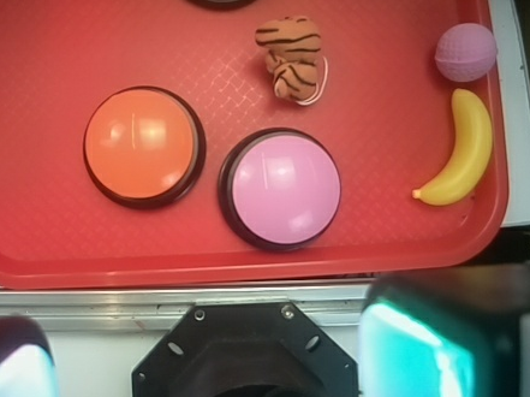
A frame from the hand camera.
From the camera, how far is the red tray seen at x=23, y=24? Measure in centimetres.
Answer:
29.3 centimetres, roughly.
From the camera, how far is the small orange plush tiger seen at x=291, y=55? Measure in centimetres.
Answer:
25.6 centimetres, roughly.
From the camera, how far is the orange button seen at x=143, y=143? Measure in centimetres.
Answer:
26.0 centimetres, roughly.
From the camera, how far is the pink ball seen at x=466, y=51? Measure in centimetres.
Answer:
25.9 centimetres, roughly.
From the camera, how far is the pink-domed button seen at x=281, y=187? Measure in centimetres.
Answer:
25.8 centimetres, roughly.
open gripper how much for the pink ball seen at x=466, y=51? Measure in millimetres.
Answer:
Best guess: 40 millimetres.
